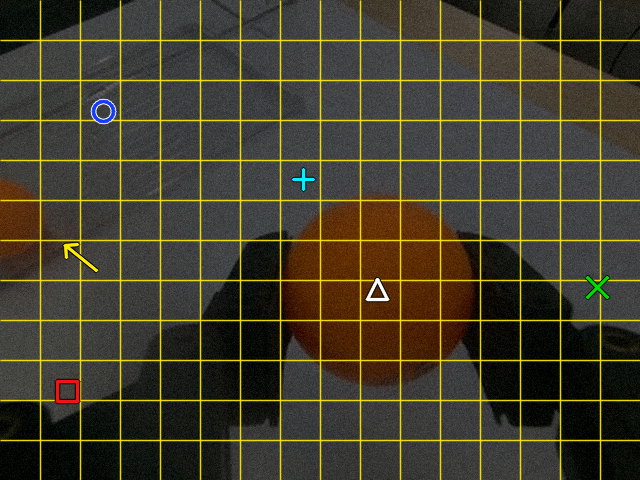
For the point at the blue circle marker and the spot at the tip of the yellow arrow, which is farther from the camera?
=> the point at the blue circle marker
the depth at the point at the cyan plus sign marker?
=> 10.4 inches
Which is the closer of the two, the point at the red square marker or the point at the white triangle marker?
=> the point at the white triangle marker
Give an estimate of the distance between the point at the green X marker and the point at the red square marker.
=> 10.0 inches
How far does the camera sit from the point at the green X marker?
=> 8.3 inches
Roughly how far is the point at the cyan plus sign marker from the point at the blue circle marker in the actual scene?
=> 6.3 inches
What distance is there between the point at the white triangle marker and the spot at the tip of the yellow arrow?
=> 9.0 inches
